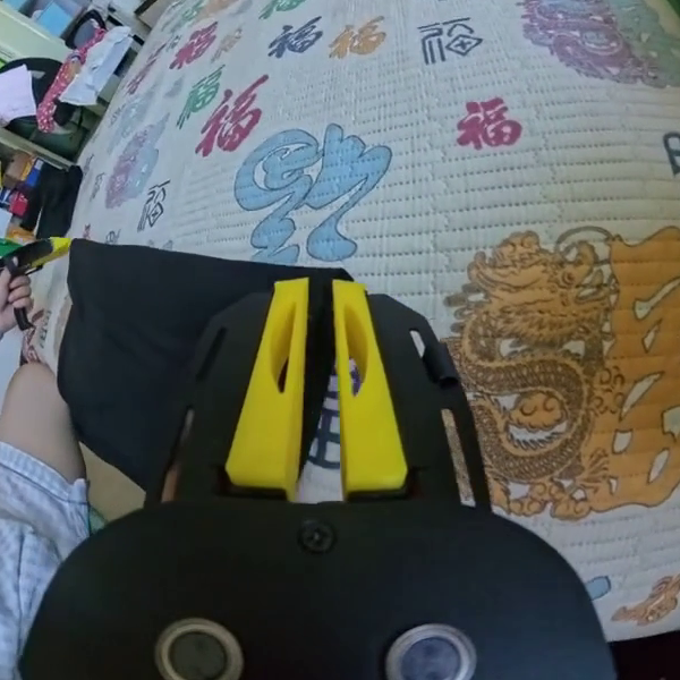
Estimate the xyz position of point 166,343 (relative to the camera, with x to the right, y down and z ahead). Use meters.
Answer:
(-0.171, 0.008, 0.285)

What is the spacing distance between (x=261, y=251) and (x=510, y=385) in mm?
208

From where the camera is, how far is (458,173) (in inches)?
7.21

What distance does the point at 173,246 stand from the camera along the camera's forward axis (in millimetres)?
306

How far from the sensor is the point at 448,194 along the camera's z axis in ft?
0.608

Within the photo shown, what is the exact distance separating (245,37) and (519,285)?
504 millimetres

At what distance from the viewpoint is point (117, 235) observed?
0.386 metres

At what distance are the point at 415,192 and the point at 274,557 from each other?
21.1cm

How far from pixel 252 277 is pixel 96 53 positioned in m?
1.587

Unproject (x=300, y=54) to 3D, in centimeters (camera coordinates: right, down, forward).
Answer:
(-4.0, -31.5, 25.9)

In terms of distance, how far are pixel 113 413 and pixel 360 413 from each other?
39.3 centimetres

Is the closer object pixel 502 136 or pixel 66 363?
pixel 502 136

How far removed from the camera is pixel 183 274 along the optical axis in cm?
27.1

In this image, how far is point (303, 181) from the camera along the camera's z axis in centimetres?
23.7

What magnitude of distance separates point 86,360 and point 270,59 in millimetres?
482

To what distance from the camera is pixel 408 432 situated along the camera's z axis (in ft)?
0.234

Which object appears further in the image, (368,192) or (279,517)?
(368,192)

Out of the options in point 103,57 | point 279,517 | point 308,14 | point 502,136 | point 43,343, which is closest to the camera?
point 279,517

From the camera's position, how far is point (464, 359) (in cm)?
17.6

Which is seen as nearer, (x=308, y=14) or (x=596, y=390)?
(x=596, y=390)

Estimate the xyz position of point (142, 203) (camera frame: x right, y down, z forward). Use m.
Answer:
(-0.279, -0.184, 0.362)

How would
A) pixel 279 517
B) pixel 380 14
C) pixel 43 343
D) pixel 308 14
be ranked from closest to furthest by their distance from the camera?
pixel 279 517 → pixel 380 14 → pixel 308 14 → pixel 43 343

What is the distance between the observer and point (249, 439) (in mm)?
68
